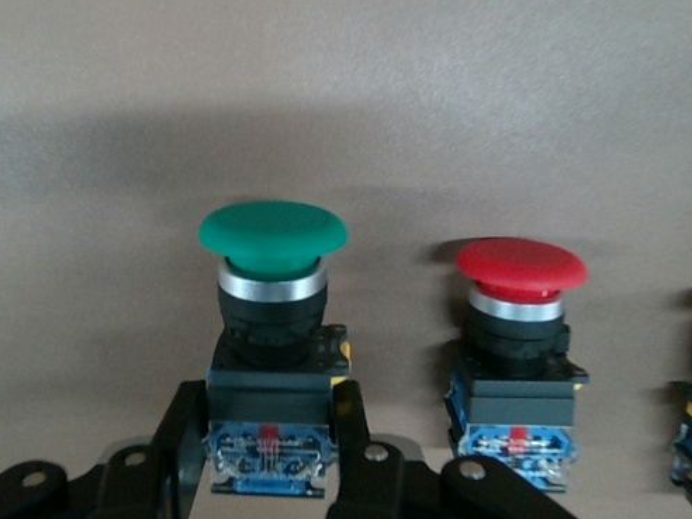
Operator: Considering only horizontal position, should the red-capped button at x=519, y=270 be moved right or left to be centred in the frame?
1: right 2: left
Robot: 2
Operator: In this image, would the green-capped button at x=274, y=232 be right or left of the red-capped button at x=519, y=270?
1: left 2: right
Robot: 1
